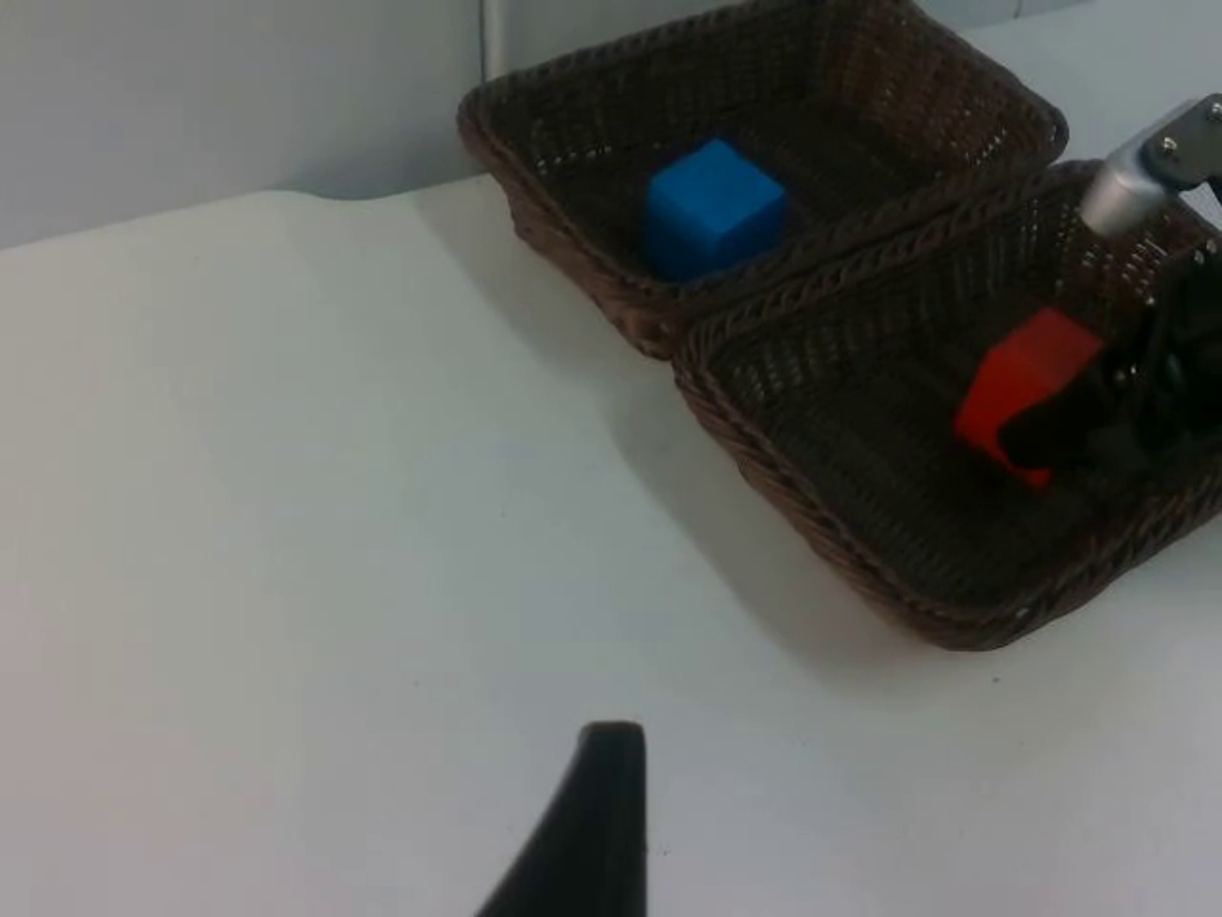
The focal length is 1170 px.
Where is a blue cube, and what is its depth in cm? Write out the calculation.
Location: (715, 214)
Endpoints: (646, 242), (773, 179)
Size in pixels = √((773 - 646)² + (242 - 179)²) = 142 px
True size ≈ 7.0 cm
Depth = focal length × true size / size in pixels = 1170 × 7.0 / 142 = 57.7 cm
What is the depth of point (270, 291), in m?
0.61
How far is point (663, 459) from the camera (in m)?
0.56
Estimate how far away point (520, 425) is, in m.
0.57
